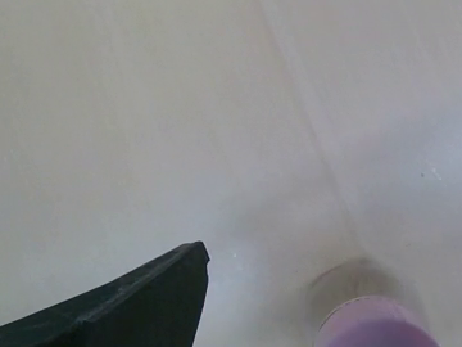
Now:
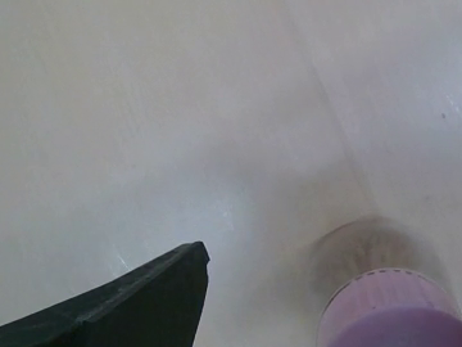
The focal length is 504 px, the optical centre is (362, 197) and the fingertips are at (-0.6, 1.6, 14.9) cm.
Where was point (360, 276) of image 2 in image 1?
[349, 302]
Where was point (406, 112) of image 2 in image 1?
[391, 172]
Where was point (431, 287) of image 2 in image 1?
[407, 311]
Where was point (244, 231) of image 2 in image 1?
[250, 271]
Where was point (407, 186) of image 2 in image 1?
[391, 234]
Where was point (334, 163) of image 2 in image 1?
[330, 215]
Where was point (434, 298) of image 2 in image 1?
[406, 315]
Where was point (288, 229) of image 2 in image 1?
[288, 268]
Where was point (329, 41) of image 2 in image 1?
[330, 116]
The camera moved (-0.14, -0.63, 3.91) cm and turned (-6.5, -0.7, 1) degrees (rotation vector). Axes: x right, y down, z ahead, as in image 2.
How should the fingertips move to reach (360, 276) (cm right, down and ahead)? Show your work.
In image 1: (349, 302)
Lens distortion: small
Without the rotation = (349, 302) rotated by (6.5, 0.7, -1) degrees = (357, 244)
Parallax in y = 244 - 276 = -32 px
Pixels from centre = 244 - 197 = 47 px
Depth = (focal length * move down - pixels from centre * move ahead) / parallax = (504 * (-0.63) - 47 * 3.91) / (-32) = (-317.52 - 183.77) / (-32) = -501.29 / (-32) = 15.7 cm
Right of the camera = (x - centre x) * depth / focal length = (360 - 362) * 15.7 / 504 = -0.1 cm
Down from the camera = (y - centre y) * depth / focal length = (276 - 197) * 15.7 / 504 = 2.5 cm
From the fingertips = (right, down, depth) - fingertips = (-0.1, 2.5, 15.7) - (-0.6, 1.6, 14.9) = (0.5, 0.9, 0.8) cm
Between the fingers? maybe
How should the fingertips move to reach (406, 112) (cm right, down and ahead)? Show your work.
In image 1: (391, 172)
Lens distortion: small
Without the rotation = (391, 172) rotated by (6.5, 0.7, -1) degrees = (397, 114)
Parallax in x = 397 - 406 = -9 px, too small to triangulate
Depth by eye ≈ 22.2 cm
Right of the camera = (x - centre x) * depth / focal length = (406 - 362) * 22.2 / 504 = 1.9 cm
Down from the camera = (y - centre y) * depth / focal length = (112 - 197) * 22.2 / 504 = -3.7 cm
From the fingertips = (right, down, depth) - fingertips = (1.9, -3.7, 22.2) - (-0.6, 1.6, 14.9) = (2.5, -5.3, 7.3) cm
Between the fingers? no
